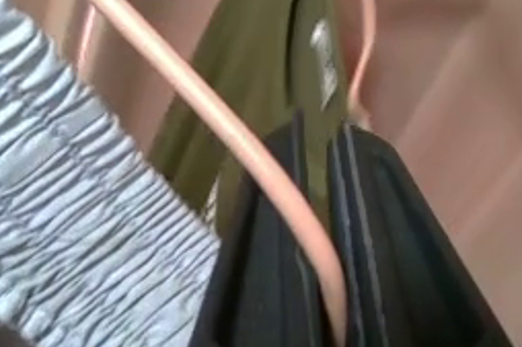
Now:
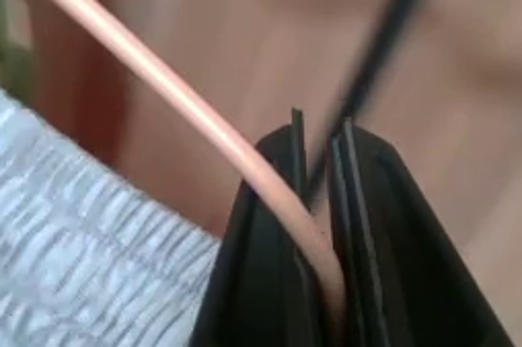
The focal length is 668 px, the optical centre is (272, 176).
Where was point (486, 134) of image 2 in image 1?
out of view
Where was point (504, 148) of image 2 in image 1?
out of view
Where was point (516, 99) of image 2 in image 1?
out of view
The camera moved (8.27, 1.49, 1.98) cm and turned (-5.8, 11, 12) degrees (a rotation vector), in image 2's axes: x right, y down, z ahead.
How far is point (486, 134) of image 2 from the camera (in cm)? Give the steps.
Same point in image 1: out of view, so can't triangulate
Estimated depth ≈ 60.8 cm
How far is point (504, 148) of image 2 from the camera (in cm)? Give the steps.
Same point in image 1: out of view, so can't triangulate
Estimated depth ≈ 61.6 cm
